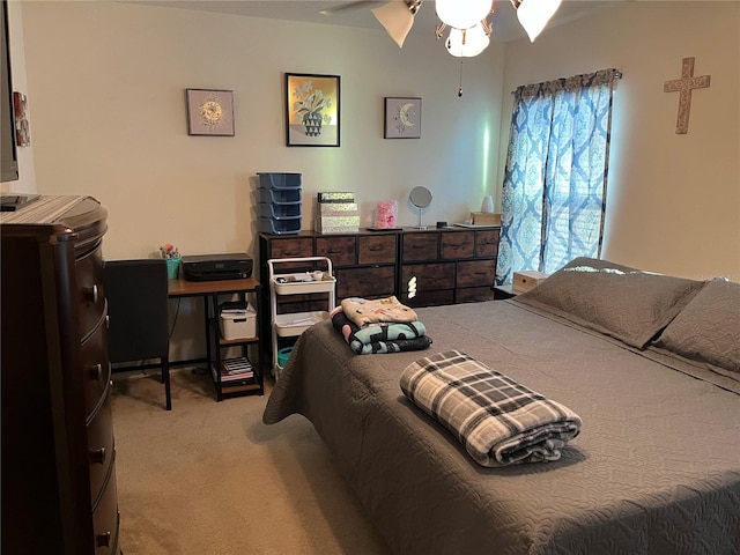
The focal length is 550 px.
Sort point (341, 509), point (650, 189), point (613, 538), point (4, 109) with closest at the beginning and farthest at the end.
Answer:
point (613, 538) → point (4, 109) → point (341, 509) → point (650, 189)

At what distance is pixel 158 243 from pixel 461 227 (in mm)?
2182

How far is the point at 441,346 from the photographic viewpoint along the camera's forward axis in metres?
2.45

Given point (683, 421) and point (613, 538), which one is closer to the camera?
point (613, 538)

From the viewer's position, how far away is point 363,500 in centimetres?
200

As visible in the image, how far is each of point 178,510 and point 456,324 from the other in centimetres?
154

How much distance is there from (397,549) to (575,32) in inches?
133

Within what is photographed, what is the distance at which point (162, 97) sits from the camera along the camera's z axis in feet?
11.7

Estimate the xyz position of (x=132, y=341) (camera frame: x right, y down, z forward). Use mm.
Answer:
(-1349, 364, 3113)

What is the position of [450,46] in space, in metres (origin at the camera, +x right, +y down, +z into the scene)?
(0.34, -0.97, 2.30)

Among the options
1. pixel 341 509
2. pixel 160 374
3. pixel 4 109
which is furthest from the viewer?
pixel 160 374

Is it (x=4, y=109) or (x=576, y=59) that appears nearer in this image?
(x=4, y=109)

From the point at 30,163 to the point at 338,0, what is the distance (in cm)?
207

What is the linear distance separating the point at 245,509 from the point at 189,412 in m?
1.08

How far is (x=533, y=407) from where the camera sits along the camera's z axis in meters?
1.56

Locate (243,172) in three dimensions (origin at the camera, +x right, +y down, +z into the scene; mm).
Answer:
(-881, -728, 3818)

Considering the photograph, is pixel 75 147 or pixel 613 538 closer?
pixel 613 538

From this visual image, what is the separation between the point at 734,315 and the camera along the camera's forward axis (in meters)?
2.23

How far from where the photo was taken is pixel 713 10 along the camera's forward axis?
279cm

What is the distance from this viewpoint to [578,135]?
356 cm

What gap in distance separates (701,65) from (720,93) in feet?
0.66

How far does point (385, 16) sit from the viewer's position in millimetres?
2131

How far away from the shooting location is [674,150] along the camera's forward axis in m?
3.04
